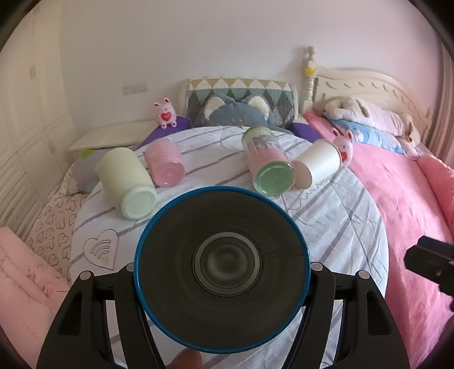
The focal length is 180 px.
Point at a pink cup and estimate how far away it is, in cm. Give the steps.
Location: (163, 156)
Endpoints: (149, 168), (181, 157)
Size in the image = √((181 - 149)² + (168 - 157)²) = 34 px
Actual size ≈ 5.5 cm
Depth = focal length · actual size / size in the image = 180 · 5.5 / 34 = 29.1 cm
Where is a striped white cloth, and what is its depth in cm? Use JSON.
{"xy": [336, 215], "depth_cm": 22.7}
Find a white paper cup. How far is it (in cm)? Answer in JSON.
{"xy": [320, 160], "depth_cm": 25.7}
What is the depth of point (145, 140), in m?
0.762
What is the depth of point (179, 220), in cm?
8.2
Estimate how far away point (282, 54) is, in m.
0.883
